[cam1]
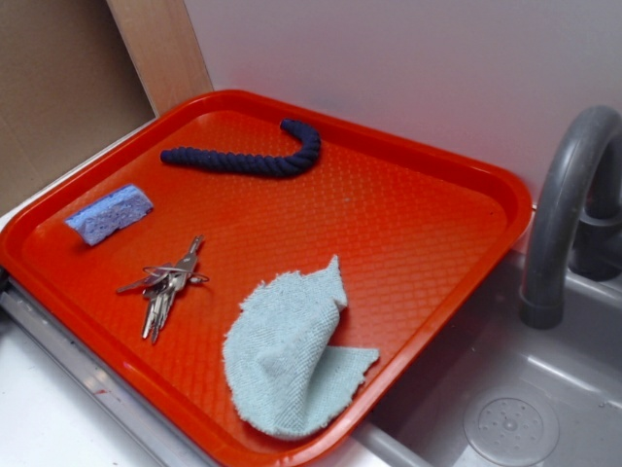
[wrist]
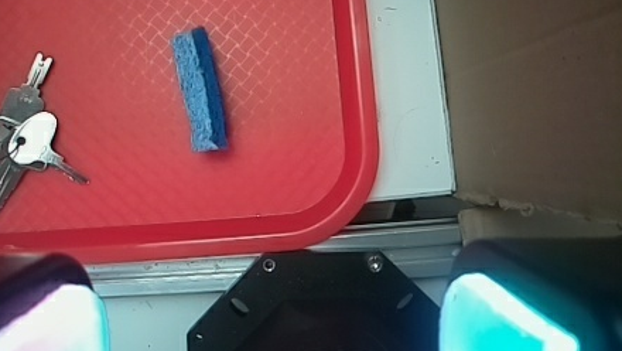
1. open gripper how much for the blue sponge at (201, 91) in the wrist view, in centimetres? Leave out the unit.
2.3
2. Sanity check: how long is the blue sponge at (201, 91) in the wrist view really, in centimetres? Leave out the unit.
7.3
